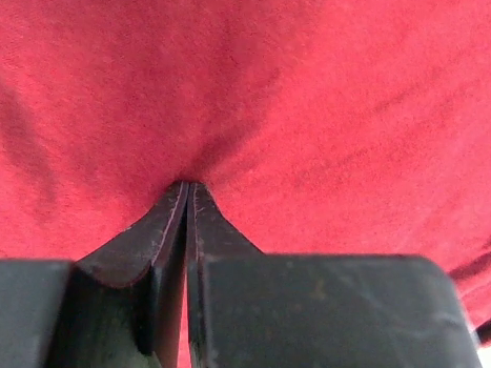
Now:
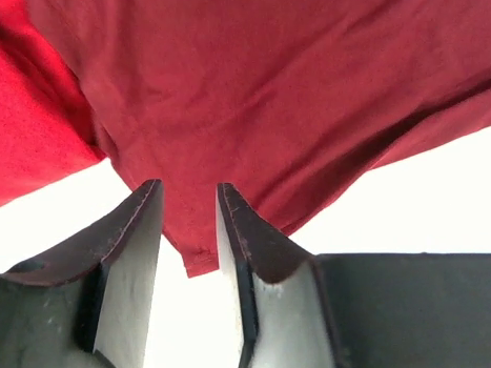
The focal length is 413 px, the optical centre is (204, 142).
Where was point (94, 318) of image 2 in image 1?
on the gripper
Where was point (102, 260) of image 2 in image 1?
on the gripper
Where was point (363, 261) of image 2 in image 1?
on the gripper
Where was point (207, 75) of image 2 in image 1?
hidden
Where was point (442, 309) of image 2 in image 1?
on the gripper
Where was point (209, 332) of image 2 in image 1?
out of view
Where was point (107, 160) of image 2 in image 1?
hidden
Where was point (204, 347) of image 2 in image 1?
out of view
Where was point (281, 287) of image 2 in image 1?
on the gripper
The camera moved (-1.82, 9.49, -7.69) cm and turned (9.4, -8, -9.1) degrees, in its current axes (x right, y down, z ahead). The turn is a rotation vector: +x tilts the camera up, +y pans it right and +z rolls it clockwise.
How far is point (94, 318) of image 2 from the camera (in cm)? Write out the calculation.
Same point in image 1: it moves with the camera, so can't triangulate
Depth by eye ≈ 6.2 cm
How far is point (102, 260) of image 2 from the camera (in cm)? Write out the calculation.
Same point in image 1: it moves with the camera, so can't triangulate
Depth by eye ≈ 7.7 cm
